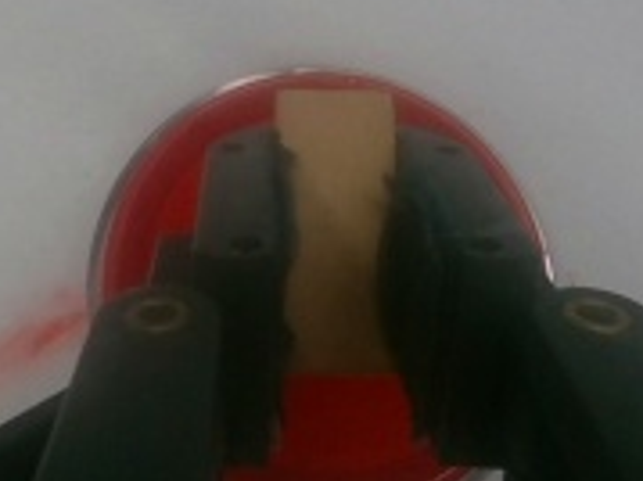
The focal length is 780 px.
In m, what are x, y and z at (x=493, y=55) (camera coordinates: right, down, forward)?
(0.036, -0.039, 0.165)

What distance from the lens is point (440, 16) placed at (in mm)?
165

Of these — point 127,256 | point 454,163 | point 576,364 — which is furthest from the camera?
point 127,256

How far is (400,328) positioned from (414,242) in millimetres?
11

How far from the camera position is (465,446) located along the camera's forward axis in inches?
3.31

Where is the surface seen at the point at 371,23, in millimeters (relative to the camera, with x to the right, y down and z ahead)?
(10, -46, 162)

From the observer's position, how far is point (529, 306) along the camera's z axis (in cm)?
7.8

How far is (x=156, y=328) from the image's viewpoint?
7.2cm

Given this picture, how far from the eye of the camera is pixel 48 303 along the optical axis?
0.456ft

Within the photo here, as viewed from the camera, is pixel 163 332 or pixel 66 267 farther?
pixel 66 267

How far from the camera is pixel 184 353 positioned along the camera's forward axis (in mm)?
69

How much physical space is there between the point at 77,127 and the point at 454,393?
0.316 feet

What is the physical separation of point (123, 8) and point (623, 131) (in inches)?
4.18

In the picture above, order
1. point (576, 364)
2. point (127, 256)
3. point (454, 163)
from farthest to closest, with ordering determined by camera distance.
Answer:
1. point (127, 256)
2. point (454, 163)
3. point (576, 364)

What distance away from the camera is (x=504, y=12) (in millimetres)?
167

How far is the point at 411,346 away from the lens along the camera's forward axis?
3.51 inches

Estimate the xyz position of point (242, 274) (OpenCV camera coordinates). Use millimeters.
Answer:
(-8, 3, 79)

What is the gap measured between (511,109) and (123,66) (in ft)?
0.26

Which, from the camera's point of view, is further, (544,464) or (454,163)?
(454,163)

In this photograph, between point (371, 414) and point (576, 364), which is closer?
point (576, 364)

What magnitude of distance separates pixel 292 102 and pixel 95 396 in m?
0.06

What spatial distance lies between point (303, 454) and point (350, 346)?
0.04m

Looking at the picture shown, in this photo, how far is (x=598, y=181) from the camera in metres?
0.16
